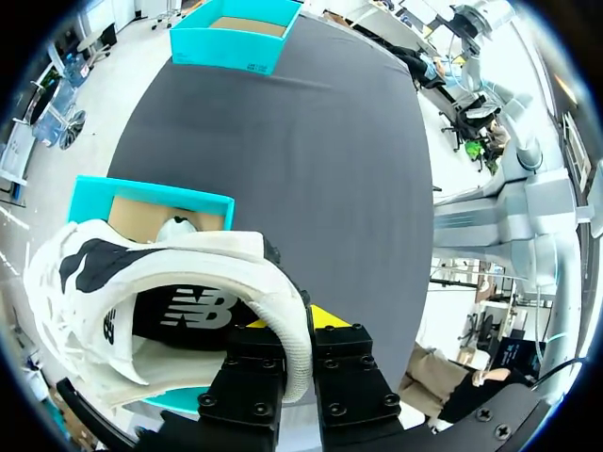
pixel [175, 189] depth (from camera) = 22.2 cm
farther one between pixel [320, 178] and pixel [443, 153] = pixel [443, 153]
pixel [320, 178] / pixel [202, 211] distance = 27.1 cm
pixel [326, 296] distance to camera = 44.0 cm
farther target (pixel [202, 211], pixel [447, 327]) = pixel [447, 327]
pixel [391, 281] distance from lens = 51.6 cm
